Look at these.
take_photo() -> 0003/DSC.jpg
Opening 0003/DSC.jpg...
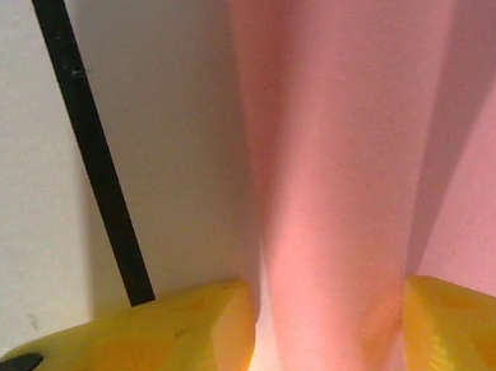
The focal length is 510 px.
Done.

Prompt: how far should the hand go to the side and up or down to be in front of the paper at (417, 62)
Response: 17 mm right and 41 mm up.

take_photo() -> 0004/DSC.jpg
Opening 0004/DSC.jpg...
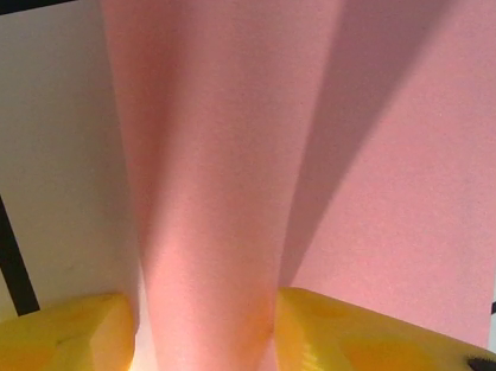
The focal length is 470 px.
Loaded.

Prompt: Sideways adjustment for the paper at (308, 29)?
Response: I'd say 21 mm right.

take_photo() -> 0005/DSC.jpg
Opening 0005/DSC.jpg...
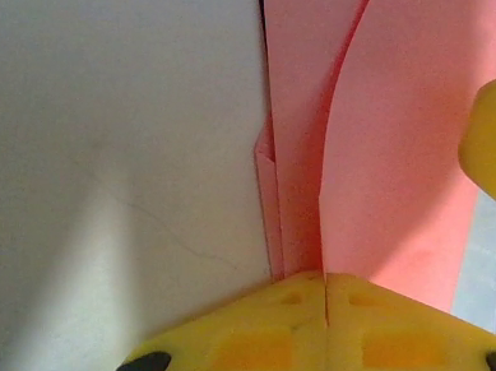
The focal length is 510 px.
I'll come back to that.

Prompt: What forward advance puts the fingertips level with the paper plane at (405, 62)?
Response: Roughly 30 mm.

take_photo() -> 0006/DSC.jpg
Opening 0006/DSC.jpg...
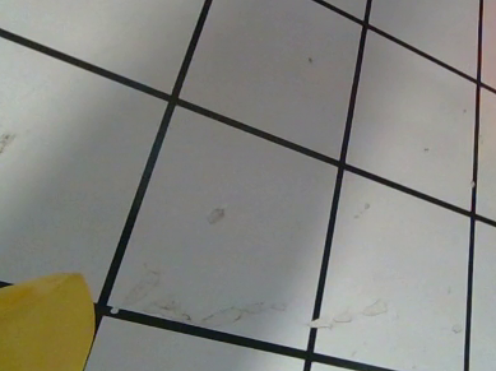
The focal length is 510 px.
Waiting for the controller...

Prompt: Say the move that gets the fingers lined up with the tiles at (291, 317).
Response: Correction is 12 mm left and 124 mm down.

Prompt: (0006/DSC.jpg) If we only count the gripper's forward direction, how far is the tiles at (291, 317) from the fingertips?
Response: 105 mm ahead.

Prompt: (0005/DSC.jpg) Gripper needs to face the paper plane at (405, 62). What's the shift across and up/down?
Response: You'd go 17 mm right and 36 mm up.

